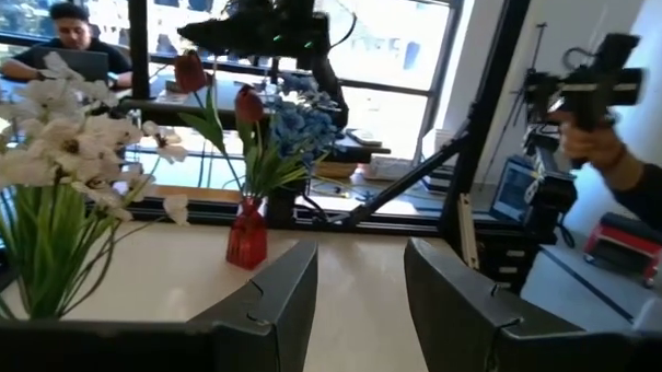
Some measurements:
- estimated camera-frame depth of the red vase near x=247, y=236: 558 mm
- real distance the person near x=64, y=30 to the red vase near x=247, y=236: 2303 mm
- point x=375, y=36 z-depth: 3283 mm
